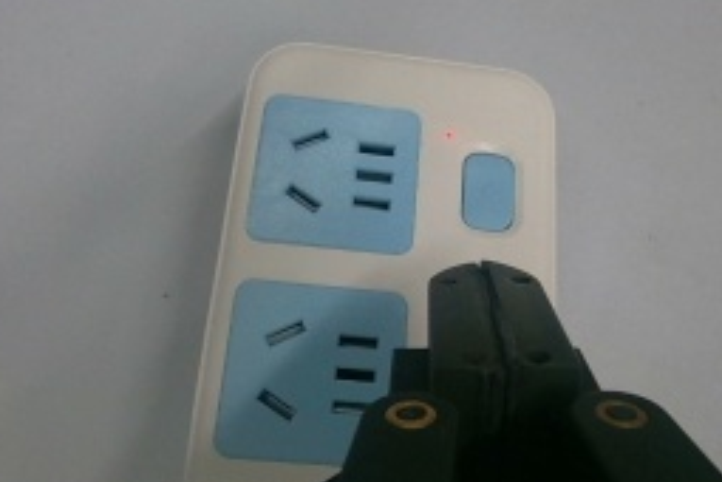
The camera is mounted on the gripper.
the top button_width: 12 mm
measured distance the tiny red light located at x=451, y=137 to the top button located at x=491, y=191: 15 mm
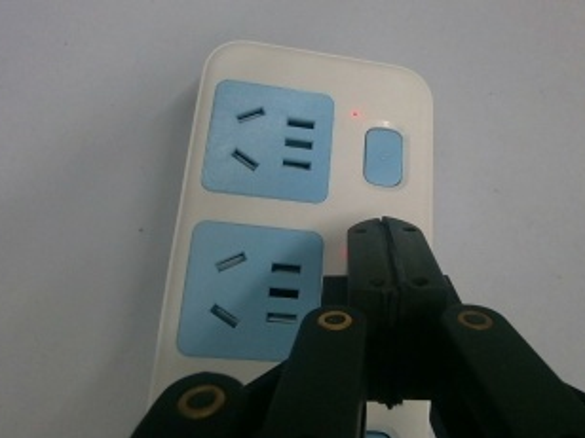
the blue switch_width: 11 mm
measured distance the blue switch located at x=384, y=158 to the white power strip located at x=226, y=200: 48 mm
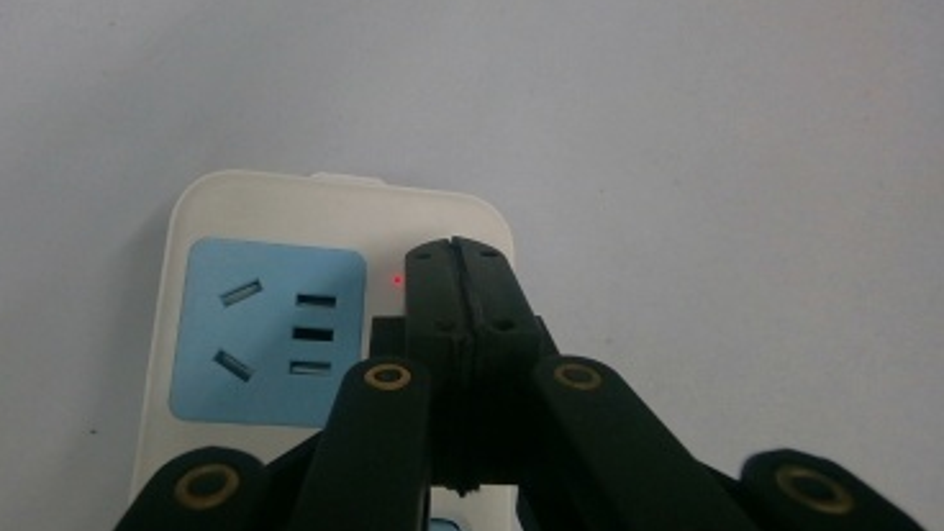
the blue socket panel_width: 33 mm
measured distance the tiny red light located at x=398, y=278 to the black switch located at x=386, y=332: 22 mm
